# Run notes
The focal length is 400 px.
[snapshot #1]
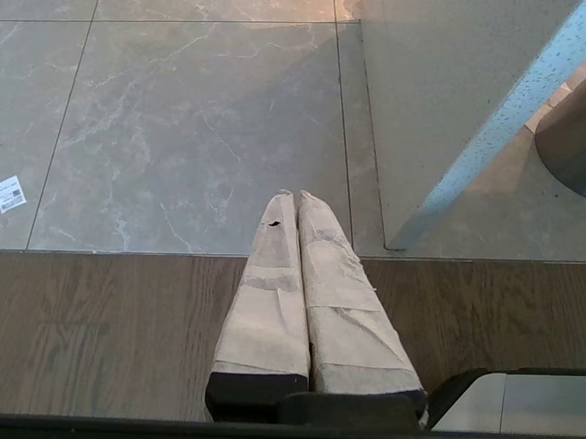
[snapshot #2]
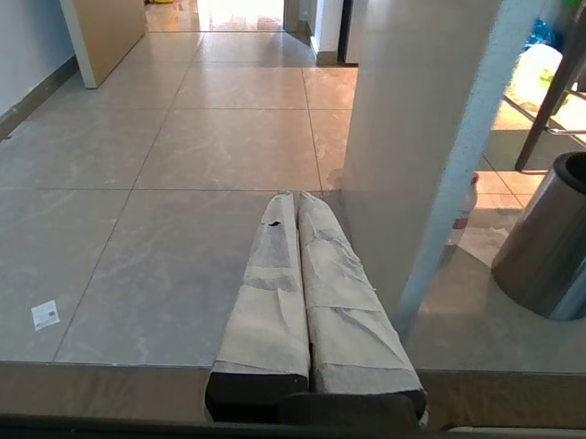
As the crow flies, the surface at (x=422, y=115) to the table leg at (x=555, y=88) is 36in.
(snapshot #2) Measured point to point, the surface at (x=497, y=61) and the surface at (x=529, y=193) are 41in apart.
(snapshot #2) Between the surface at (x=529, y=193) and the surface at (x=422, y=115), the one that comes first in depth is the surface at (x=422, y=115).
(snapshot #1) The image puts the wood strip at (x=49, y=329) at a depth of 25in.
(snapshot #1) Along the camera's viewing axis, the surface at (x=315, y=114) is 35in out.
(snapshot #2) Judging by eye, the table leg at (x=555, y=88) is 50in from the camera.
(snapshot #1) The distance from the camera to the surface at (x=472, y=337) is 28in.
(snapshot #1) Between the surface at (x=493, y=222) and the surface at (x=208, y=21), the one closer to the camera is the surface at (x=493, y=222).
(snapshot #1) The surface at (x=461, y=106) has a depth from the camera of 19in.
